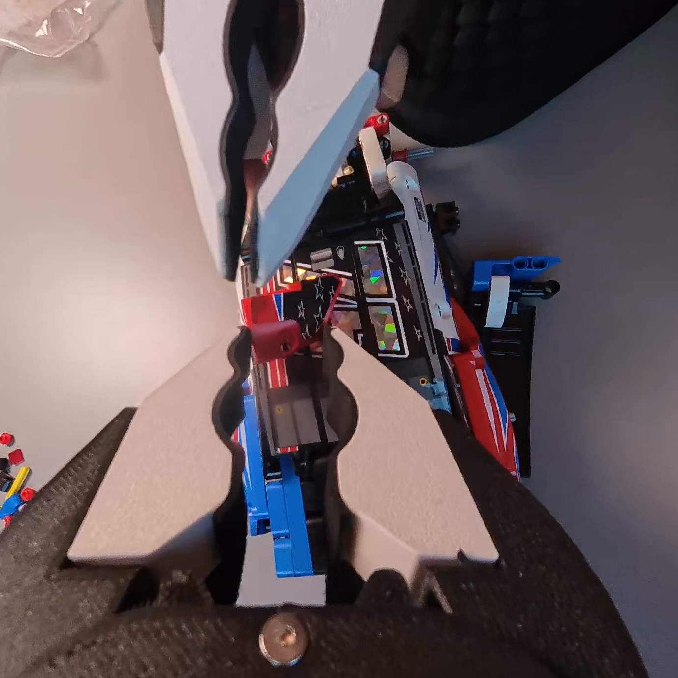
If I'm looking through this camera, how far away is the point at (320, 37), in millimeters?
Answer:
108 millimeters.
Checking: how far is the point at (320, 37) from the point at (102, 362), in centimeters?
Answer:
23 centimeters.
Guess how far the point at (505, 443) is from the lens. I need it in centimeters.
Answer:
16 centimeters.
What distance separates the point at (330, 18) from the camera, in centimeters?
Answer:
11 centimeters.
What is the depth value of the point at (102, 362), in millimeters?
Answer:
246 millimeters.
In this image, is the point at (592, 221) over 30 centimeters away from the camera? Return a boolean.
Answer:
False
